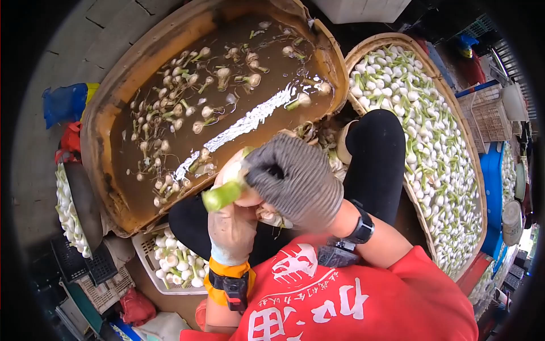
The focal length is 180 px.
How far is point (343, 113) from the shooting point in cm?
83.3

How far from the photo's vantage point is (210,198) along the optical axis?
156 mm

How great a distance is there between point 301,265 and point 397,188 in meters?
0.274

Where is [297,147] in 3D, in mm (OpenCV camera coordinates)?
(20, -34, 177)

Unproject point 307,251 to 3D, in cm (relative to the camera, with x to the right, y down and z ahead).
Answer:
(5.4, 12.9, 29.8)

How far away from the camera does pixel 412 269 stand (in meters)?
0.181

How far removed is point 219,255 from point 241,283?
52 mm

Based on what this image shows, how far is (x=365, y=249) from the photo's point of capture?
0.769ft

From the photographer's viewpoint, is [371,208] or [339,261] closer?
[339,261]

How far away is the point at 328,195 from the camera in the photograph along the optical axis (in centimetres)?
17.8

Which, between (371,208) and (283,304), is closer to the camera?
(283,304)

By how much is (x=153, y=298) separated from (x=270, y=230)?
1.410m

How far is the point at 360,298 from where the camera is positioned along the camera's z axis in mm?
163

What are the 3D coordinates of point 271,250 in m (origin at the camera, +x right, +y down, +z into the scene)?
(-0.014, 0.174, 0.415)

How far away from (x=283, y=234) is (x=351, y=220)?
27.5 cm

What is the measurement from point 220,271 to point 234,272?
0.024 metres

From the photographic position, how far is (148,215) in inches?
24.64

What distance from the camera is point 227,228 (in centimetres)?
21.6

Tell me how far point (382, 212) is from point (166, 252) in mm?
833

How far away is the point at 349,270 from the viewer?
21.8cm
